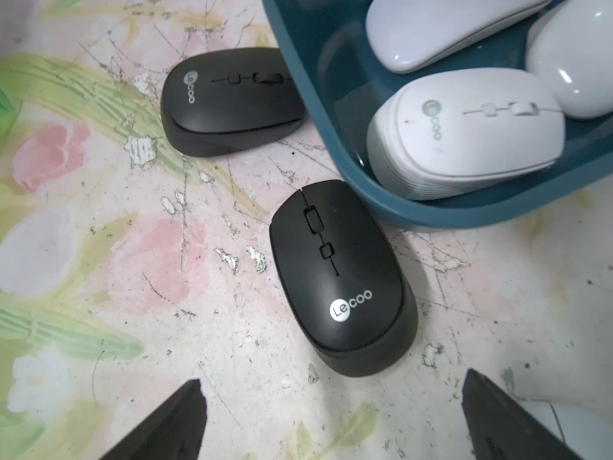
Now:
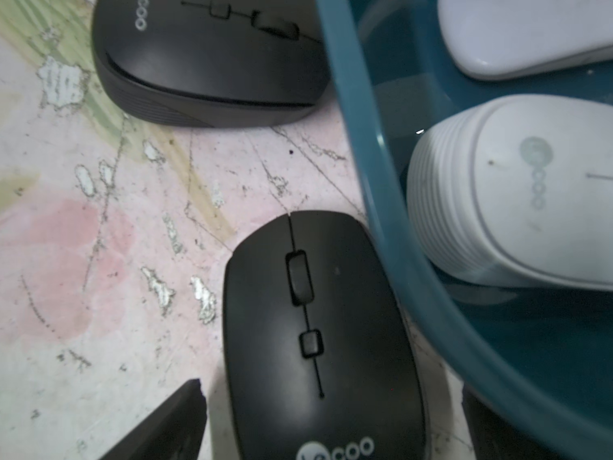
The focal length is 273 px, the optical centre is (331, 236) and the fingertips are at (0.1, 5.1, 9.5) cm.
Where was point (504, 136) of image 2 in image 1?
[412, 104]
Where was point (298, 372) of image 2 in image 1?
[322, 266]
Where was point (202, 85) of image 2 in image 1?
[231, 125]
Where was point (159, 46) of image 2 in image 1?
[202, 108]
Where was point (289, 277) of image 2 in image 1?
[308, 221]
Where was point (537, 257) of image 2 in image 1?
[446, 167]
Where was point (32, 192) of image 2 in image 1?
[137, 221]
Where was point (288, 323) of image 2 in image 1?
[311, 244]
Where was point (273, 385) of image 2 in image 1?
[309, 277]
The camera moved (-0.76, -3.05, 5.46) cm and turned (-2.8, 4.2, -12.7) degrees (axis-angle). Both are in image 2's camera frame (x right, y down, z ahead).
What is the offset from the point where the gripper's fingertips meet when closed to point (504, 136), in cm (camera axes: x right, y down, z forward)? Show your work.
Same point in image 1: (412, 104)
Lens distortion: small
Without the rotation = (412, 104) rotated by (2.8, -4.2, 12.7) degrees = (421, 110)
Parallax in x = 421 - 504 = -83 px
Pixels from centre = 421 - 331 = 90 px
Depth = (focal length * move right - pixels from centre * move ahead) / parallax = (273 * (-0.76) - 90 * 5.46) / (-83) = (-207.48 - 491.4) / (-83) = -698.88 / (-83) = 8.4 cm
Right of the camera ≈ 5.3 cm
Down from the camera ≈ -2.9 cm
From the fingertips = (right, down, depth) - fingertips = (5.3, -2.9, 8.4) - (0.1, 5.1, 9.5) = (5.2, -8.0, -1.1) cm
Between the fingers? no
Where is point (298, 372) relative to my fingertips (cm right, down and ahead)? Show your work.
Same point in image 1: (322, 266)
Lens distortion: small
Without the rotation = (322, 266) rotated by (2.8, -4.2, 12.7) degrees = (297, 248)
Parallax in y = 248 - 372 = -124 px
Pixels from centre = 248 - 236 = 12 px
Depth = (focal length * move down - pixels from centre * move ahead) / parallax = (273 * (-3.05) - 12 * 5.46) / (-124) = (-832.65 - 65.52) / (-124) = -898.17 / (-124) = 7.2 cm
Right of the camera ≈ -0.9 cm
Down from the camera ≈ 3.4 cm
From the fingertips = (right, down, depth) - fingertips = (-0.9, 3.4, 7.2) - (0.1, 5.1, 9.5) = (-1.0, -1.7, -2.3) cm
Between the fingers? no
